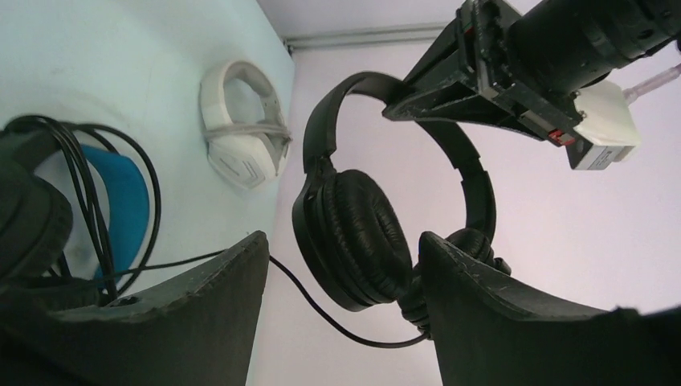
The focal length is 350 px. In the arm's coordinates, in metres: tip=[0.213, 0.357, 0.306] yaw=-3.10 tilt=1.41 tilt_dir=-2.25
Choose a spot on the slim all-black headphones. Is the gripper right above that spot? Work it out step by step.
Slim all-black headphones: pixel (353, 247)
Where the gripper would land: (1, 223)
Offset right in the image ~ 0.009 m
Offset up in the image ~ -0.007 m
Image right, in the arm's axes = (cos(yaw), sin(yaw)) = (cos(-3.10), sin(-3.10)) = (-0.999, -0.042)
Image up, in the arm's axes = (-sin(yaw), cos(yaw)) = (0.042, -0.999)
Move = offset right * image right + offset up * image up = 0.009 * (-0.999, -0.042) + (-0.007) * (0.042, -0.999) = (-0.009, 0.007) m
Target = tip + move = (0.213, 0.357) + (-0.009, 0.007) = (0.204, 0.364) m
Length of the move = sqrt((-0.009)**2 + 0.007**2) = 0.011 m
Lined up (within 0.02 m)? 0.011 < 0.02, so yes
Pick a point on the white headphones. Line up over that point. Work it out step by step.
White headphones: pixel (246, 146)
Where the gripper would land: (1, 223)
Offset right in the image ~ 0.307 m
Offset up in the image ~ 0.068 m
Image right, in the arm's axes = (cos(yaw), sin(yaw)) = (cos(-3.10), sin(-3.10)) = (-0.999, -0.042)
Image up, in the arm's axes = (-sin(yaw), cos(yaw)) = (0.042, -0.999)
Move = offset right * image right + offset up * image up = 0.307 * (-0.999, -0.042) + 0.068 * (0.042, -0.999) = (-0.304, -0.081) m
Target = tip + move = (0.213, 0.357) + (-0.304, -0.081) = (-0.091, 0.276) m
Length of the move = sqrt((-0.304)**2 + (-0.081)**2) = 0.315 m
Already lined up (within 0.02 m)? 0.315 >= 0.02, so no
